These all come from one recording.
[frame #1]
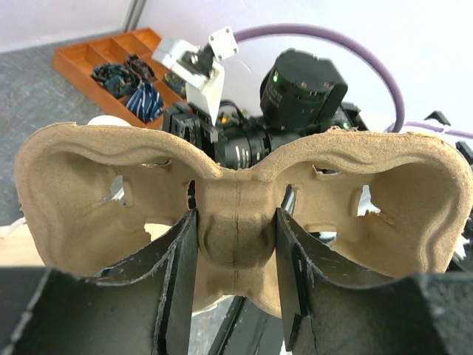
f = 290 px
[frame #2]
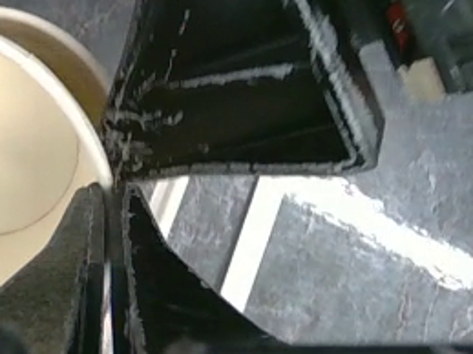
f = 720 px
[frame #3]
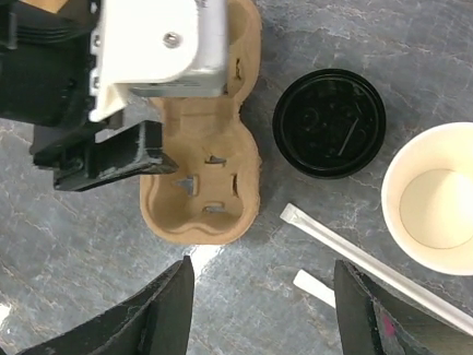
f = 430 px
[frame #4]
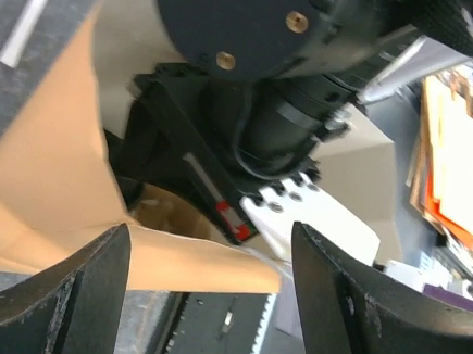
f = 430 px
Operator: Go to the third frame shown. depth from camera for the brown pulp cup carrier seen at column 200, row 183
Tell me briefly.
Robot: Roughly 40.2 centimetres from the viewpoint.
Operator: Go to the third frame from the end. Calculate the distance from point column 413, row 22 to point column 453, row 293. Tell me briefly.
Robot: Close to 22.0 centimetres.
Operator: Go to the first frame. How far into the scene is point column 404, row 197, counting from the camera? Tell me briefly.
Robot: It's roughly 14.8 centimetres from the lens.
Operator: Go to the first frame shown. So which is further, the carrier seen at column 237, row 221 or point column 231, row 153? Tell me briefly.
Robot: Point column 231, row 153 lies farther out.
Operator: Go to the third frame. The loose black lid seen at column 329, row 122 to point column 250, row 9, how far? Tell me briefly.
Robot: ~11.5 centimetres
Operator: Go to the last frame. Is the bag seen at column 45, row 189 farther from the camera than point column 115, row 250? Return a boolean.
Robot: True
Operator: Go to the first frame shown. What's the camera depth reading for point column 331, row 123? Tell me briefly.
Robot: It's 29.7 centimetres away.
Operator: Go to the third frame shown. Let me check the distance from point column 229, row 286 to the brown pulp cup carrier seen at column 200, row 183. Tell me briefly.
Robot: About 9.9 centimetres, straight-line.
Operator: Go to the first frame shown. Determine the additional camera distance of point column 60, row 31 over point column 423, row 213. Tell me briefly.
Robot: Approximately 56.8 centimetres.
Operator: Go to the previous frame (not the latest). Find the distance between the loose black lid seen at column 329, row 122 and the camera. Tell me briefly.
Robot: The depth is 35.8 centimetres.
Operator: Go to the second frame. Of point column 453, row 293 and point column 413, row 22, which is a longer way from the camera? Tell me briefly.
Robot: It would be point column 453, row 293.
